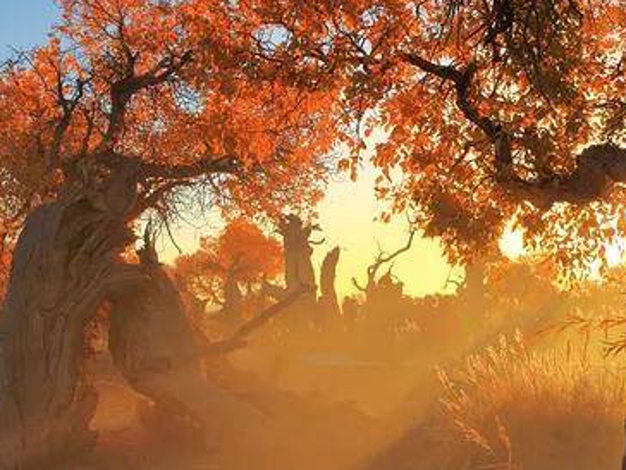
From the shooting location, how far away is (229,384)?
1351 cm

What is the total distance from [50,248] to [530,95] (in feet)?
20.5

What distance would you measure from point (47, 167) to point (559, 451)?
12410 mm

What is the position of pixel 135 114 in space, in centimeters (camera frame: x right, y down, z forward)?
(-359, -244, 1909)

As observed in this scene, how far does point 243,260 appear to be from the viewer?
138 ft

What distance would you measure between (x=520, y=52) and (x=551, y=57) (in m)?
0.64

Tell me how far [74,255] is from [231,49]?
3914 mm

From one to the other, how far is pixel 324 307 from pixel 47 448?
22906 mm

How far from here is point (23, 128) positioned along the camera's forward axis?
19.6 metres

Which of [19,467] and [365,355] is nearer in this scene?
[19,467]

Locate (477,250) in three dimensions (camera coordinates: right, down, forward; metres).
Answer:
(1.58, 0.15, 8.71)

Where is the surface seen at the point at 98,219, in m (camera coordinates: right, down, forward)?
(-2.66, -0.19, 11.71)

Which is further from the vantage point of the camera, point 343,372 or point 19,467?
point 343,372

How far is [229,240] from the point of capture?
139 ft

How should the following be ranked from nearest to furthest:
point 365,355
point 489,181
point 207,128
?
point 489,181, point 207,128, point 365,355

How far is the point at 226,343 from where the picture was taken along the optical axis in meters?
13.3

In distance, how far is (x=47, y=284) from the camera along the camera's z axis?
11.3 meters

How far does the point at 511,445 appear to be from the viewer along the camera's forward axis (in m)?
9.46

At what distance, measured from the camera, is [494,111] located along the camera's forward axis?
786cm

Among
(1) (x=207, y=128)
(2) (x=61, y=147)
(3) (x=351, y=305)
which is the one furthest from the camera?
(3) (x=351, y=305)

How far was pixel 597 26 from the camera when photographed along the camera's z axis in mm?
8836

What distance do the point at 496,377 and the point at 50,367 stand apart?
531 centimetres
